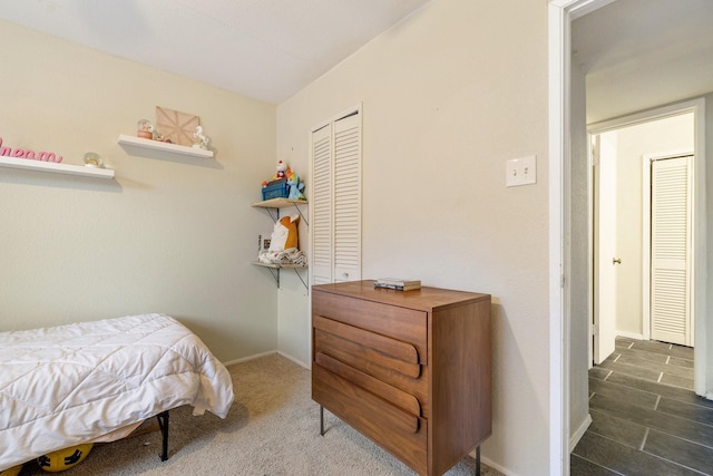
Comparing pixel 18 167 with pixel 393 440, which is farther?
pixel 18 167

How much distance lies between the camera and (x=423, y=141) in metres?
1.83

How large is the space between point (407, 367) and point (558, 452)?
73 centimetres

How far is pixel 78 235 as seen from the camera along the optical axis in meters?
2.20

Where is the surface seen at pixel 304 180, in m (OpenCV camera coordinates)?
(-0.47, -0.52, 2.81)

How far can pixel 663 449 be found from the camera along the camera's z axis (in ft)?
5.47

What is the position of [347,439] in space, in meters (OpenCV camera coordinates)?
(-0.05, 1.13, 1.76)

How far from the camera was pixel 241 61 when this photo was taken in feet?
7.86

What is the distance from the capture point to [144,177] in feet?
8.08

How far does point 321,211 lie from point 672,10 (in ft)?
7.51

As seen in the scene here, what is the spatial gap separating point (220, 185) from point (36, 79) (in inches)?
51.2

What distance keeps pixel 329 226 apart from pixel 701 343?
112 inches

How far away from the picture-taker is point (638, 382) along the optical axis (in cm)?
245

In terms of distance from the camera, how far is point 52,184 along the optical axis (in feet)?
6.92

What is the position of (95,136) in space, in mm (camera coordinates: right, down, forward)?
(-1894, -735, 2268)

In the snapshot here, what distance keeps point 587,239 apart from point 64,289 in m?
3.51

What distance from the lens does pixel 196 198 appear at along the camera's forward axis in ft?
8.92

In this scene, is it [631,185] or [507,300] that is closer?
[507,300]

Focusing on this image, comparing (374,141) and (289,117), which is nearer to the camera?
(374,141)

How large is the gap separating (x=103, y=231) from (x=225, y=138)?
123cm

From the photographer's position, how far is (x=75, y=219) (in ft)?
7.17

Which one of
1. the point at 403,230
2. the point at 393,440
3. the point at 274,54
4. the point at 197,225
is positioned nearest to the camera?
the point at 393,440

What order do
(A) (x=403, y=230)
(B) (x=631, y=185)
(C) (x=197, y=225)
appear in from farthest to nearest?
(B) (x=631, y=185) > (C) (x=197, y=225) > (A) (x=403, y=230)
